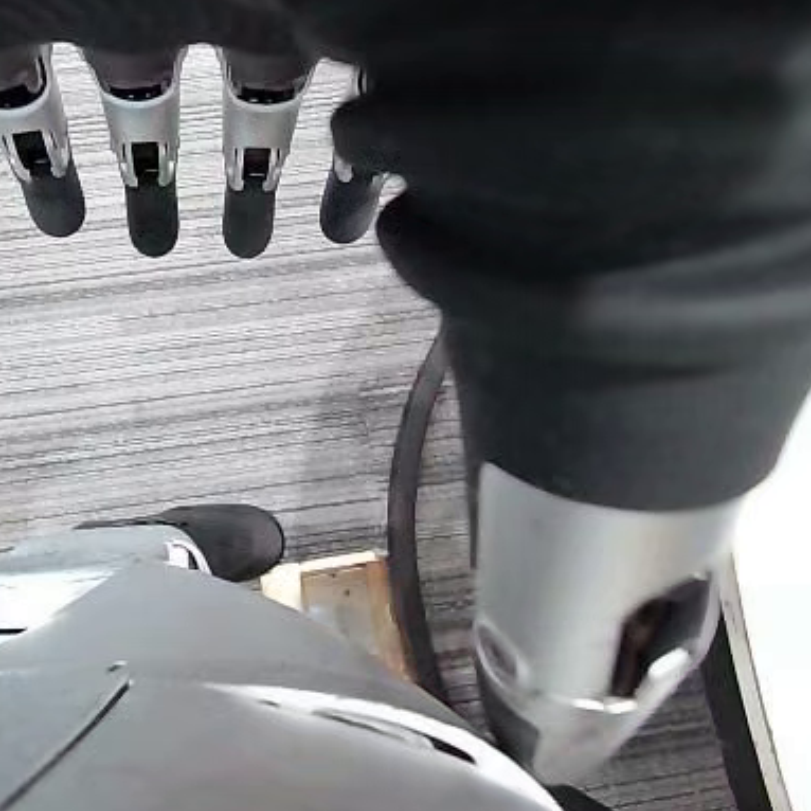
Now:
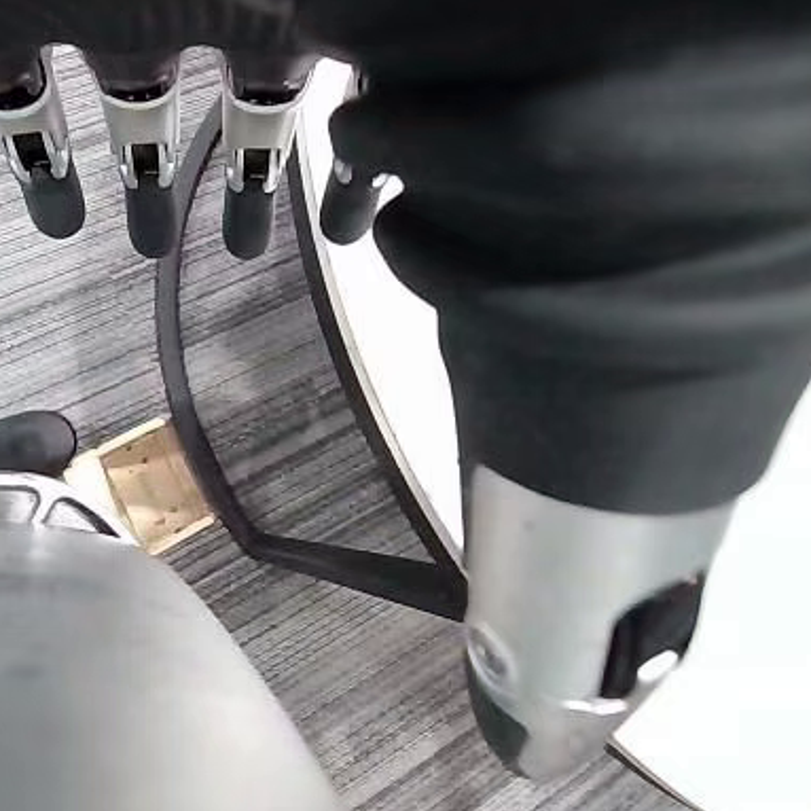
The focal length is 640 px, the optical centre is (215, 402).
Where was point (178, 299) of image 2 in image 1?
[426, 433]
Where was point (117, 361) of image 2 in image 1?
[344, 479]
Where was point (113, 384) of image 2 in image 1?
[334, 502]
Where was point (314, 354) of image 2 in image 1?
hidden
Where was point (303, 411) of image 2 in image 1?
hidden
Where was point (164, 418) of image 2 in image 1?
[378, 553]
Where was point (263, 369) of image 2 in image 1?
hidden
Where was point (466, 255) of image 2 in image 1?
on the gripper
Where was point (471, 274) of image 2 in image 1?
on the gripper
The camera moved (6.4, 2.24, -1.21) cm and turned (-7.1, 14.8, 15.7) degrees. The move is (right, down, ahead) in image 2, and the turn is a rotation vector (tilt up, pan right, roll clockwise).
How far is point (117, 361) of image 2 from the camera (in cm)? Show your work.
In image 1: (344, 479)
Lens distortion: small
With the camera's turn undone = (344, 479) rotated by (7.1, -14.8, -15.7) degrees = (183, 385)
Shift in x = 183 − 117 = 66 px
Pixels from centre = 183 − 215 = -32 px
Depth = (focal length × move right − pixels from centre × move ahead) / shift = (640 × 6.4 − (-32) × (-1.21)) / 66 = (4096 − 38.72) / 66 = 4057.28 / 66 = 61.5 cm
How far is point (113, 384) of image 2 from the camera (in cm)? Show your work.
In image 1: (334, 502)
Lens distortion: small
With the camera's turn undone = (334, 502) rotated by (7.1, -14.8, -15.7) degrees = (180, 409)
Shift in x = 180 − 113 = 67 px
Pixels from centre = 180 − 215 = -35 px
Depth = (focal length × move right − pixels from centre × move ahead) / shift = (640 × 6.4 − (-35) × (-1.21)) / 67 = (4096 − 42.35) / 67 = 4053.65 / 67 = 60.5 cm
